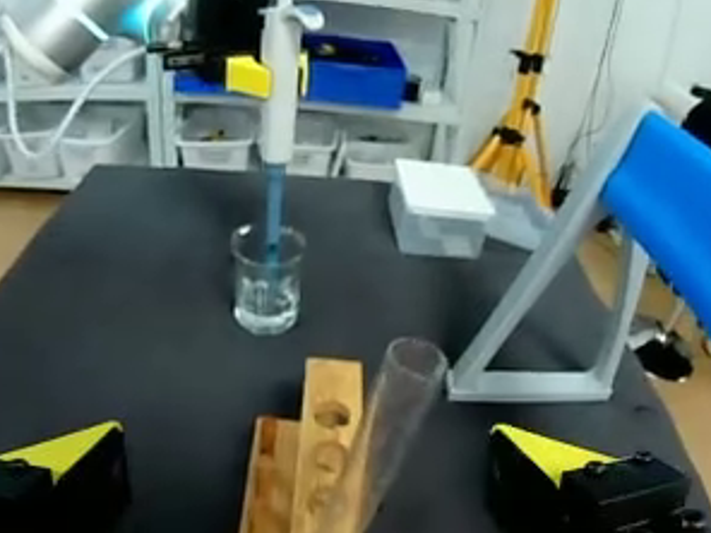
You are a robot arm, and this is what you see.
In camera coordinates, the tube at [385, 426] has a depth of 16 cm.
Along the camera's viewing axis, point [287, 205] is 66 cm out.
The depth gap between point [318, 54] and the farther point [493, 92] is 40 cm.
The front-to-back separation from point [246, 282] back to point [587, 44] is 174 cm.
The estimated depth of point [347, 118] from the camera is 223 cm.
